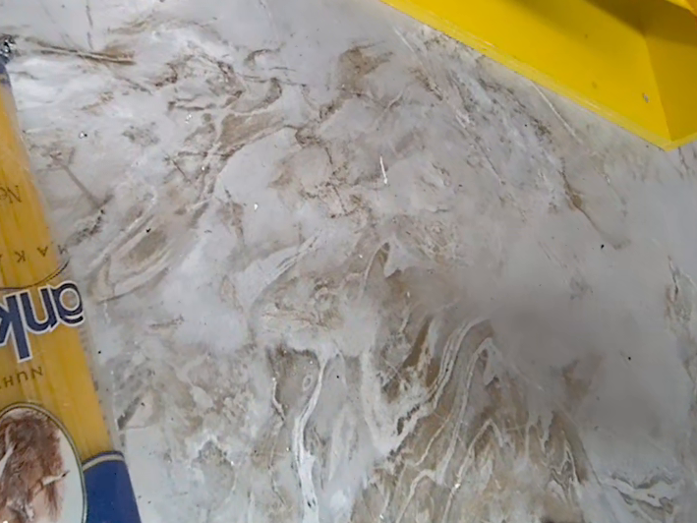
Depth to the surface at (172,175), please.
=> 13.1 in
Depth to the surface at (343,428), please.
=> 14.4 in
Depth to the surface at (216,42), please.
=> 14.8 in
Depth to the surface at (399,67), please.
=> 19.2 in
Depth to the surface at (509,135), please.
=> 21.8 in
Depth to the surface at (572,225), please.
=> 22.7 in
